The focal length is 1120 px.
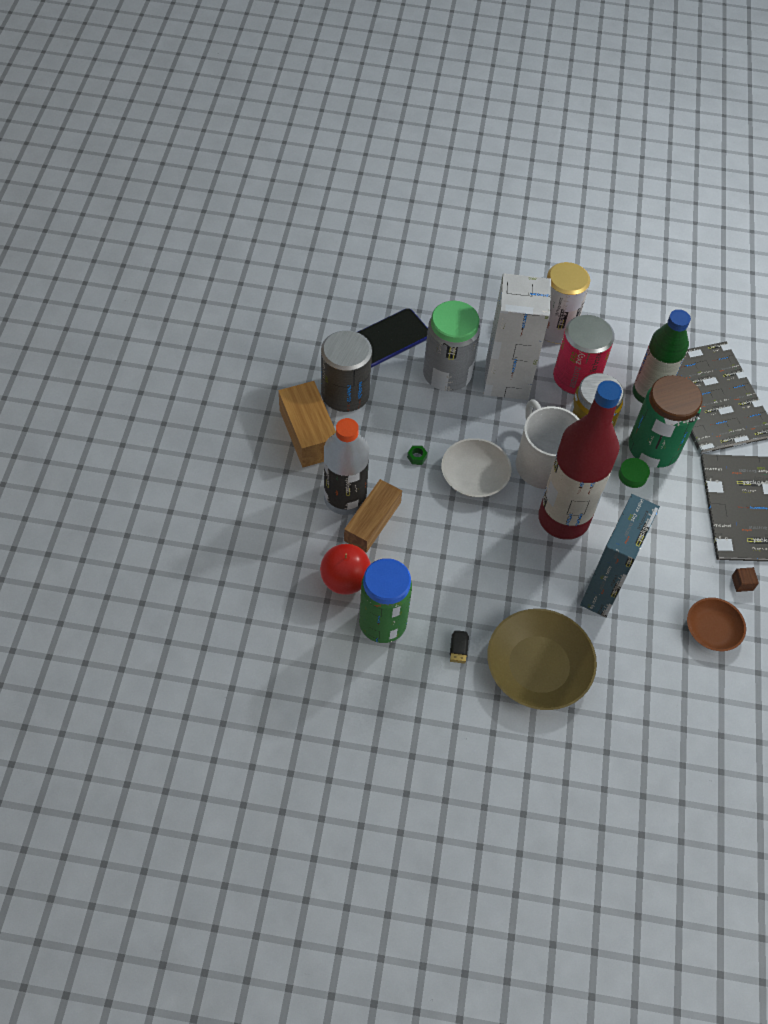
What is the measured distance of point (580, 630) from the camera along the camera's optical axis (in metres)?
1.497

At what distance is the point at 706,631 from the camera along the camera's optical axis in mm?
1527

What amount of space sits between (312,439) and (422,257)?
0.448 m

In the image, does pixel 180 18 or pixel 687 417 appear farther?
pixel 180 18

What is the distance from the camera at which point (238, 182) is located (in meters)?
1.940

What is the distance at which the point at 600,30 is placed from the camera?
7.234ft

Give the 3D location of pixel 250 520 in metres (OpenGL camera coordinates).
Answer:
(-0.190, -0.012, -1.590)

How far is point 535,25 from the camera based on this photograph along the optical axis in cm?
220.4

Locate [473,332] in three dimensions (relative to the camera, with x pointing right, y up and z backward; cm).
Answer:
(13.0, 26.1, -162.1)

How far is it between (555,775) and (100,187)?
1243 mm

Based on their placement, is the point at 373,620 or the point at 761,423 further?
the point at 761,423

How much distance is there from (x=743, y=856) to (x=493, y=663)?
38.6cm

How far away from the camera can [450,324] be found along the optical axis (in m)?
1.623

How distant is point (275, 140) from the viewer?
199.9 cm

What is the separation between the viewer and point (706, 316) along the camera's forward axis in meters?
1.829

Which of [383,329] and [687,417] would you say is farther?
[383,329]

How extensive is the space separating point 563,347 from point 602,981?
0.877m
